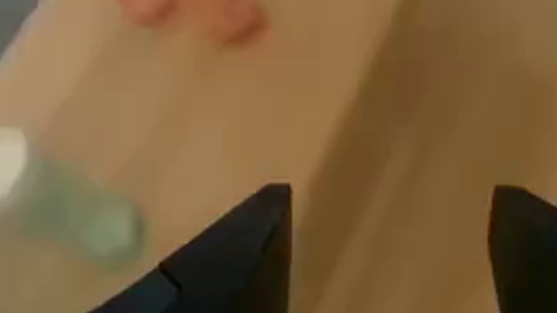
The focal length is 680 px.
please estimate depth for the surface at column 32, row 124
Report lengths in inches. 12.3
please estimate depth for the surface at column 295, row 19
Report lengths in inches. 10.7
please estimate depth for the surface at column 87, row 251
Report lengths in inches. 9.9
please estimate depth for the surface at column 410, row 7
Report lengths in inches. 10.2
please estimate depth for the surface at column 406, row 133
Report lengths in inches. 15.6
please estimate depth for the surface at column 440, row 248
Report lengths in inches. 14.1
